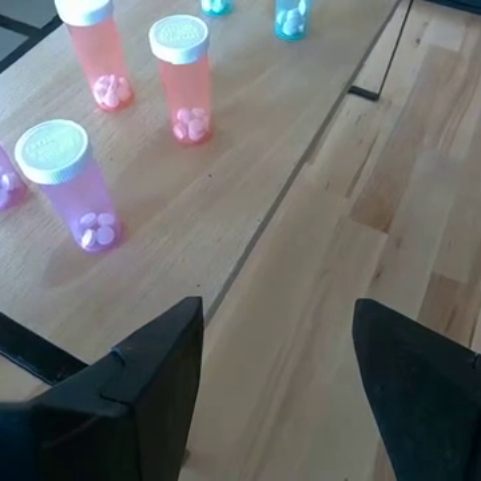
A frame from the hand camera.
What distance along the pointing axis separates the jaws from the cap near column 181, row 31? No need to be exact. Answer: 0.12 m.
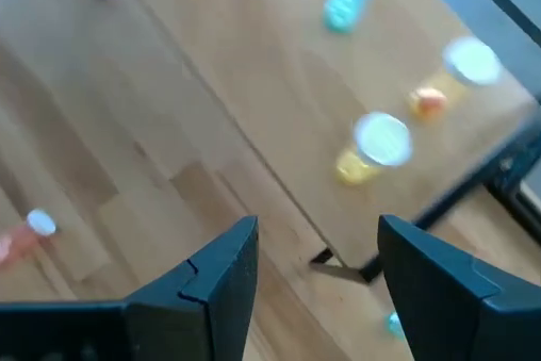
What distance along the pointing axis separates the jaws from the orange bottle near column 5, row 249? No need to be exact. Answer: 0.18 m.
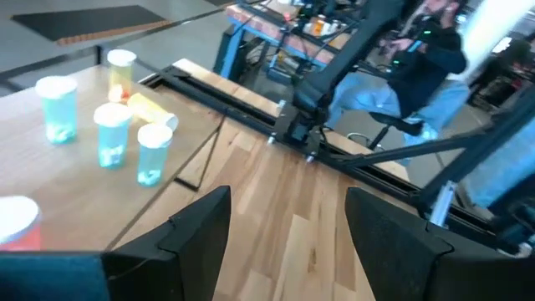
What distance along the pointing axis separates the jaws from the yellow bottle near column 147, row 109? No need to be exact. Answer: 0.25 m.
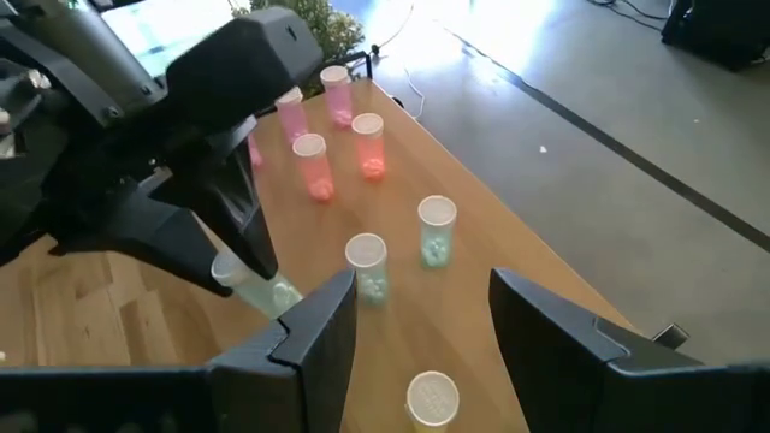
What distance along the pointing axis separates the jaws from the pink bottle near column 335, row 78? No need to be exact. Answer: 0.31 m.
